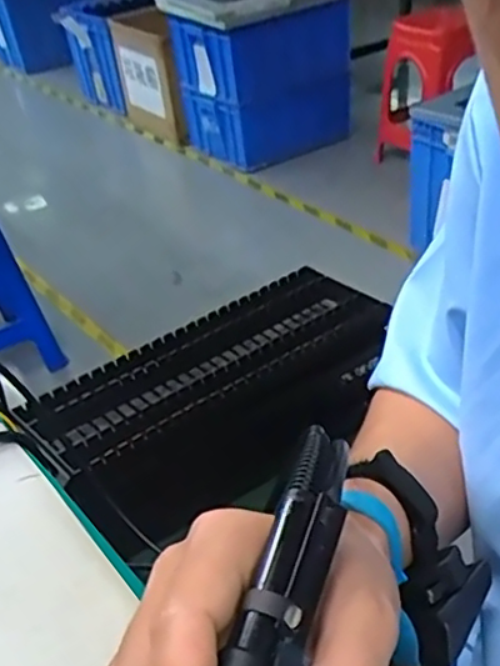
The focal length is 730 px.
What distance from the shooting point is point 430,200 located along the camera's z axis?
80.76 inches

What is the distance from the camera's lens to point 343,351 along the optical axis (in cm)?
81.2

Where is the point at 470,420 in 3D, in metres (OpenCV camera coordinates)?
(0.109, 0.044, 0.351)

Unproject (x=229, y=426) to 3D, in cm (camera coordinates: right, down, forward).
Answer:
(-2.0, 9.9, 74.5)

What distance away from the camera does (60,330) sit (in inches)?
73.14

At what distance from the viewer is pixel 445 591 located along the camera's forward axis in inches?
12.27

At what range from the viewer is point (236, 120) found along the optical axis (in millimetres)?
2847

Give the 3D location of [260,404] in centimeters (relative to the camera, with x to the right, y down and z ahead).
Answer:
(1.2, 7.8, 76.5)

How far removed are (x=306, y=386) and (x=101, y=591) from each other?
0.48 m

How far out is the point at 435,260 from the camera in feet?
1.43

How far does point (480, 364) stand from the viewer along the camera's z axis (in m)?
0.34

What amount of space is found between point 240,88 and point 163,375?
7.192 ft

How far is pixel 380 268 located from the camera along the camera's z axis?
2259mm

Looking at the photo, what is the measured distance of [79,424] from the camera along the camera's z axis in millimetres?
746
